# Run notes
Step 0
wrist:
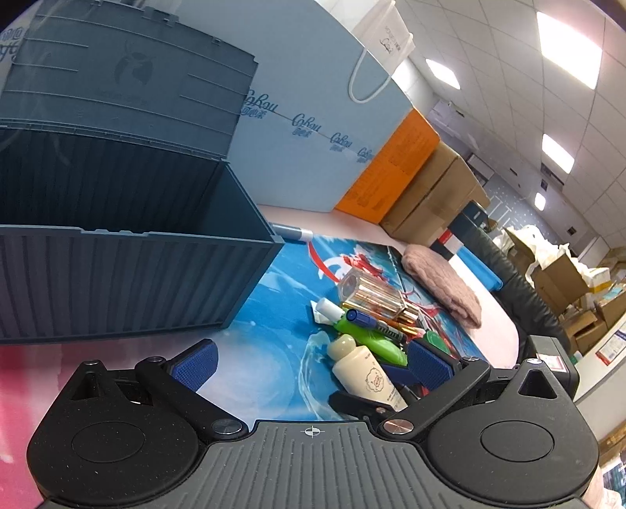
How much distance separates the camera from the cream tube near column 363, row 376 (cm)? 24.0 cm
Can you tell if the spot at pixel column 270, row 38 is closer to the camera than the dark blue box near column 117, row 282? No
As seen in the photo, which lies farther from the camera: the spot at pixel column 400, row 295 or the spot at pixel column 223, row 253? The spot at pixel column 400, row 295
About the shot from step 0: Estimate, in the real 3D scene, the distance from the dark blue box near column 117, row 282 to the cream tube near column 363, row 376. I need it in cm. 20.3 cm
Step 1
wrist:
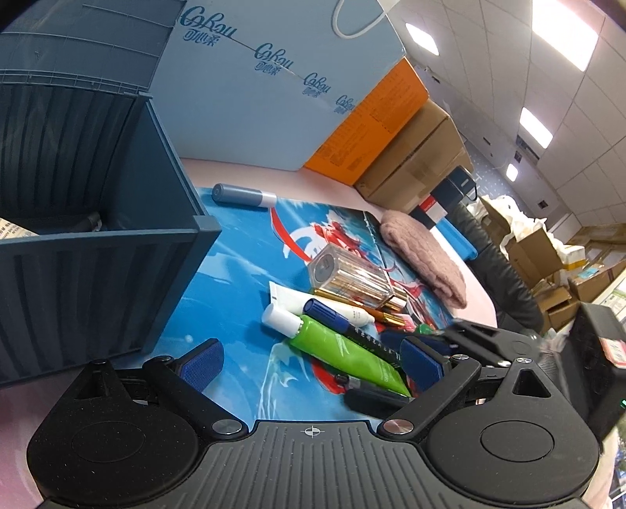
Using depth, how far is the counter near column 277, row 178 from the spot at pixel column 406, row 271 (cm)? 27.7 cm
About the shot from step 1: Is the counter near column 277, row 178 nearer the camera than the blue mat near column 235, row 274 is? No
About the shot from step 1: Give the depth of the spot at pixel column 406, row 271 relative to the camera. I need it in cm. 50.9 cm
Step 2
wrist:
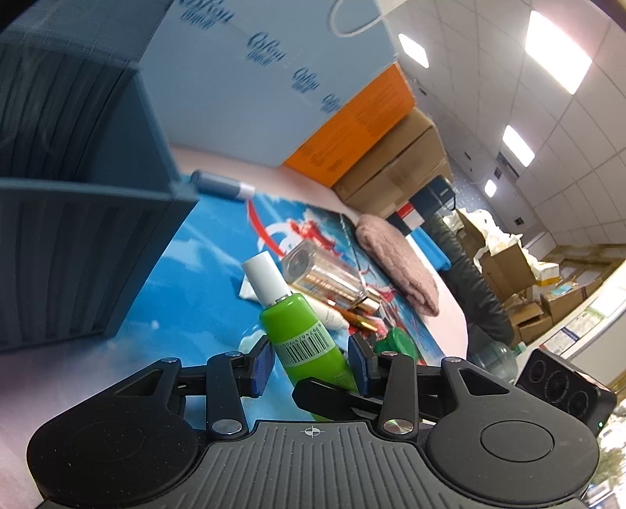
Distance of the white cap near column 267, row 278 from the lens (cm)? 13.3 cm
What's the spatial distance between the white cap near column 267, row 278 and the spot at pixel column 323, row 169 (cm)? 49.9 cm
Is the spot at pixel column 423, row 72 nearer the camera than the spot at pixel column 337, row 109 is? No
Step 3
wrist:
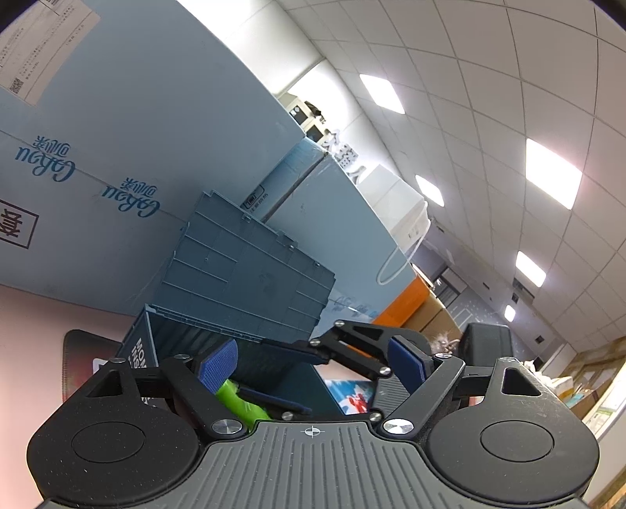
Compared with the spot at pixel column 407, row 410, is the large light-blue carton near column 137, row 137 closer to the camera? No
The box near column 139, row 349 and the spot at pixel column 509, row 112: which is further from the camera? The spot at pixel column 509, row 112
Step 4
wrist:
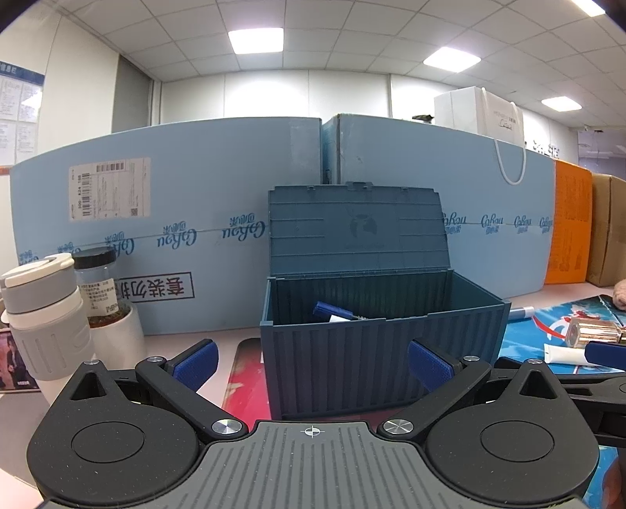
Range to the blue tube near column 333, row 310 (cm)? 28.7 cm
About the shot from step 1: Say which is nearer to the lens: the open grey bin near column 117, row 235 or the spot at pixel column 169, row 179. The open grey bin near column 117, row 235
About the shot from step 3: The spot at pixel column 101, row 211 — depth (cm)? 19.1 cm
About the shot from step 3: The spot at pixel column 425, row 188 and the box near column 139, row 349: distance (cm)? 551.5 cm
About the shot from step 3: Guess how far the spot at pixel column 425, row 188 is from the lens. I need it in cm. 499.5 cm
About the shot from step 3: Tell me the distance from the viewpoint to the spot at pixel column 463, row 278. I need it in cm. 581.4 cm
